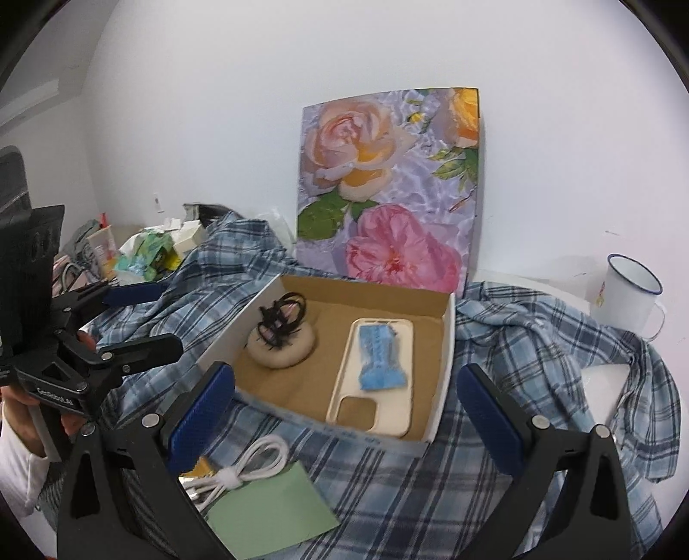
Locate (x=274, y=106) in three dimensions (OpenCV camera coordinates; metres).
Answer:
(-0.145, -0.378, 0.444)

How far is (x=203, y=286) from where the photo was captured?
0.44 meters

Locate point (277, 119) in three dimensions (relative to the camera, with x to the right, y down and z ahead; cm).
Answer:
(-13.7, -35.0, 45.7)

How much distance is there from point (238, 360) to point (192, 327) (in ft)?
0.39

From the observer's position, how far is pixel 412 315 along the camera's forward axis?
32.5 cm

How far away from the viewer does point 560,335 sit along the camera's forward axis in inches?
9.04

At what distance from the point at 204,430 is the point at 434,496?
0.18 meters

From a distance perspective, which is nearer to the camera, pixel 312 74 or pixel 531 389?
pixel 531 389

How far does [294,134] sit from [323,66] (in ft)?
0.51

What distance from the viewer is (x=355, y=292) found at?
343mm

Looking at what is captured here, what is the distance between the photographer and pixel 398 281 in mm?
379

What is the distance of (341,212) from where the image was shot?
1.329ft

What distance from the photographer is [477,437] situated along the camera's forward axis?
0.18m

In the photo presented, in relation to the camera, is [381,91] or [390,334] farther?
[381,91]

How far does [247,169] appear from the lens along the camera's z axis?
1.843 ft

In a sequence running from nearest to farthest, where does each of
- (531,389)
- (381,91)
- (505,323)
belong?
1. (531,389)
2. (505,323)
3. (381,91)

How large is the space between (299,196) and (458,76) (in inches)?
13.39
